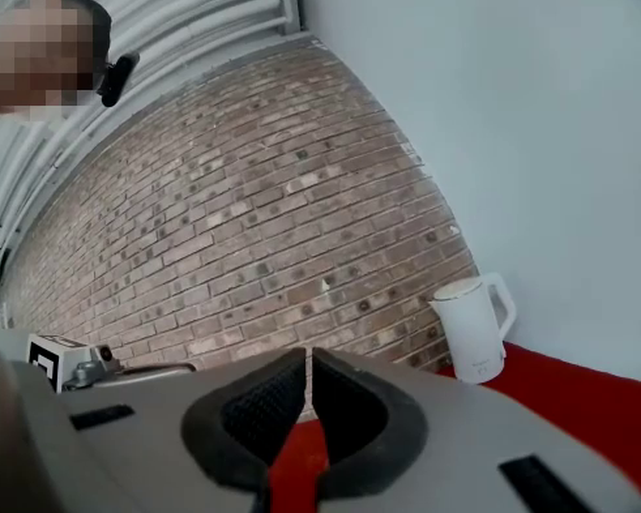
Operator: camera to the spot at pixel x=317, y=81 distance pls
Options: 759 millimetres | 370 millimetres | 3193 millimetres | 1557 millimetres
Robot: 759 millimetres
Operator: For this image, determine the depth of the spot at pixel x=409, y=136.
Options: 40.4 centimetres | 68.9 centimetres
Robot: 68.9 centimetres
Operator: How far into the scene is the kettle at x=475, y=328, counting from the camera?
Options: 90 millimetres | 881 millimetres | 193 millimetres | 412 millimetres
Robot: 412 millimetres
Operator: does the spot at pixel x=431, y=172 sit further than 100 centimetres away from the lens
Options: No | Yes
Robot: No
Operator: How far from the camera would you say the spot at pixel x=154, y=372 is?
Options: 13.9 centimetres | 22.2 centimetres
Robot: 13.9 centimetres
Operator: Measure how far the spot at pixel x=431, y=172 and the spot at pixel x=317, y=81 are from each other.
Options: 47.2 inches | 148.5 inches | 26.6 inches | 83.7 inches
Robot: 26.6 inches
